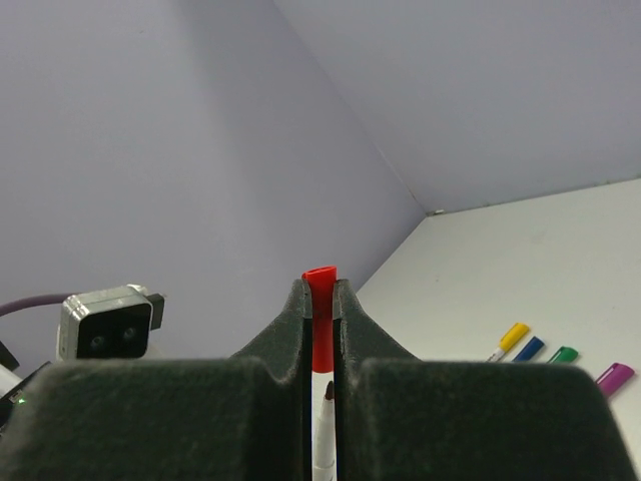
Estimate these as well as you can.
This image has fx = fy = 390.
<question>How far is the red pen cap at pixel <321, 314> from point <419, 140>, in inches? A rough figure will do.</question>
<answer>Just about 31 inches.</answer>
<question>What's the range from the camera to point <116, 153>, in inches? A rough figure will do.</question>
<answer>I'd estimate 28 inches.</answer>
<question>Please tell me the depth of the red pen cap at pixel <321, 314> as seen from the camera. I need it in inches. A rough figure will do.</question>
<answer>Somewhere near 5 inches.</answer>
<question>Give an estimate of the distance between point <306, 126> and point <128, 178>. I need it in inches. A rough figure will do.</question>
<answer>roughly 15 inches</answer>
